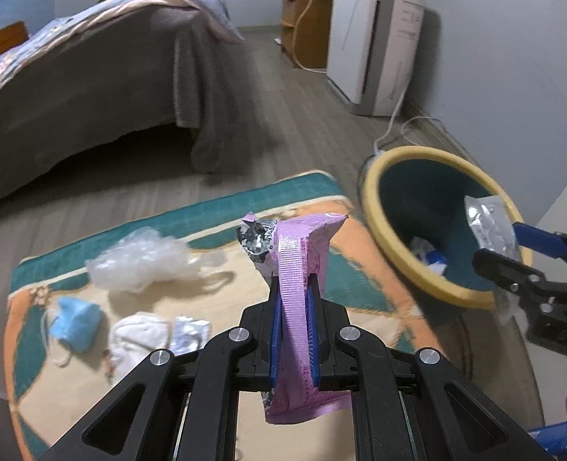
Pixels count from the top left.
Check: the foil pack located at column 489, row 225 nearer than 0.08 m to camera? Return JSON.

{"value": false}

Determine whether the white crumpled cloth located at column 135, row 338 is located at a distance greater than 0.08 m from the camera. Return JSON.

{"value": true}

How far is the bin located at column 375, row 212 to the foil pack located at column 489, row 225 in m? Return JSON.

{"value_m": 0.128}

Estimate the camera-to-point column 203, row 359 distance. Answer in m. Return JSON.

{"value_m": 0.065}

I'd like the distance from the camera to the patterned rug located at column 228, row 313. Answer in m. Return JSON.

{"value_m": 0.227}

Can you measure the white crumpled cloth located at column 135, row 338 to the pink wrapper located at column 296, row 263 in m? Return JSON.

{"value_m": 0.185}

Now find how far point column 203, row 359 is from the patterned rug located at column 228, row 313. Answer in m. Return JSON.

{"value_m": 0.170}

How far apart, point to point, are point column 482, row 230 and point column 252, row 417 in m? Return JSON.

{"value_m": 0.225}

